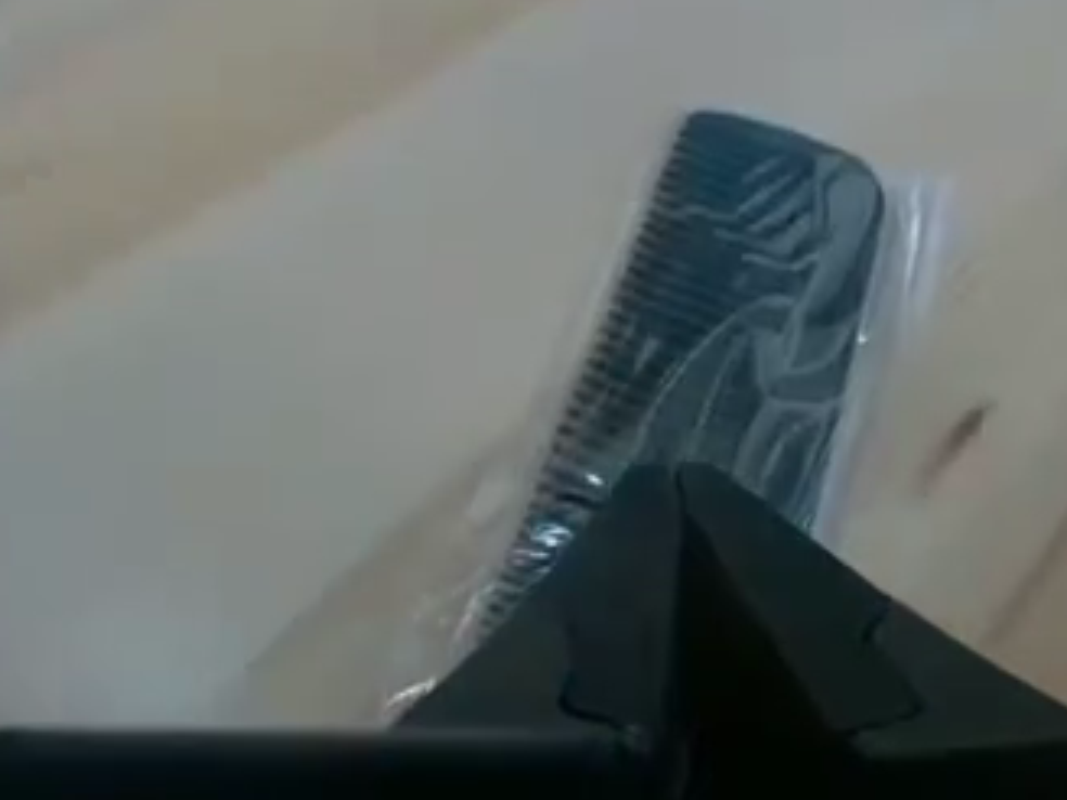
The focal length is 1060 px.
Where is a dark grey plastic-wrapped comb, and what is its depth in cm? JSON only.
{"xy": [717, 382], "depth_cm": 11.4}
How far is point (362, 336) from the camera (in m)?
0.11
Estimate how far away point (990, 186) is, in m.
0.14
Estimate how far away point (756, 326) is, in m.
0.12
